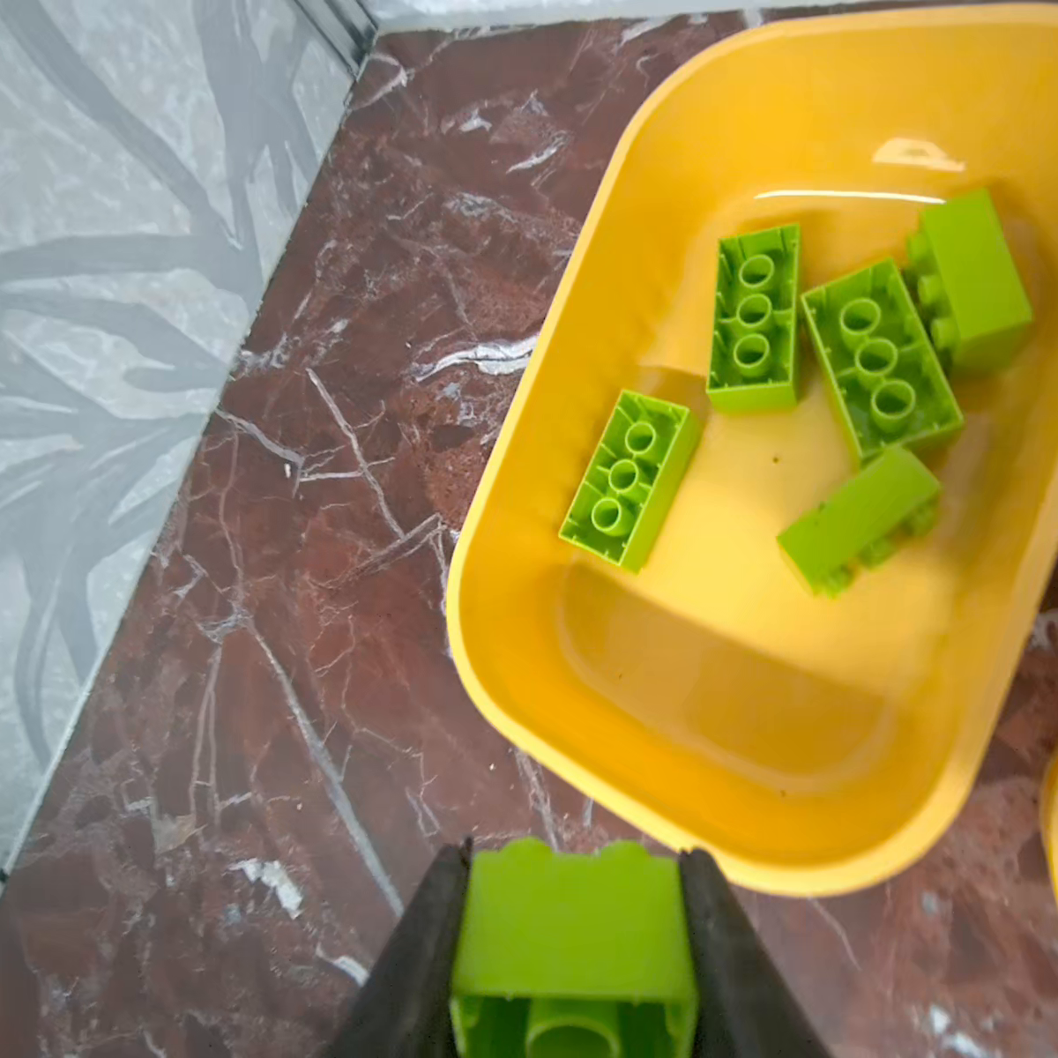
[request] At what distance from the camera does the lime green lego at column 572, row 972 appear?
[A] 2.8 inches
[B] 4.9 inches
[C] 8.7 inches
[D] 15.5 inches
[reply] A
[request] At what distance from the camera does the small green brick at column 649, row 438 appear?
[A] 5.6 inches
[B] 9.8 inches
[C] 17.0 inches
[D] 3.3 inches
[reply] B
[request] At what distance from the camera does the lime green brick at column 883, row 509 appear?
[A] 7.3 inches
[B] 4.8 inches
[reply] A
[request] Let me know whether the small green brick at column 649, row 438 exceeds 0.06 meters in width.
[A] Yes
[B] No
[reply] B
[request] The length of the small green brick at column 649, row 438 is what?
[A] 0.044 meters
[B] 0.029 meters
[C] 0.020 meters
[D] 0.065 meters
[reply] D
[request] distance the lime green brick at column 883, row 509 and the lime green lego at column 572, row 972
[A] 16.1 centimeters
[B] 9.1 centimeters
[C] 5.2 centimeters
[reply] A
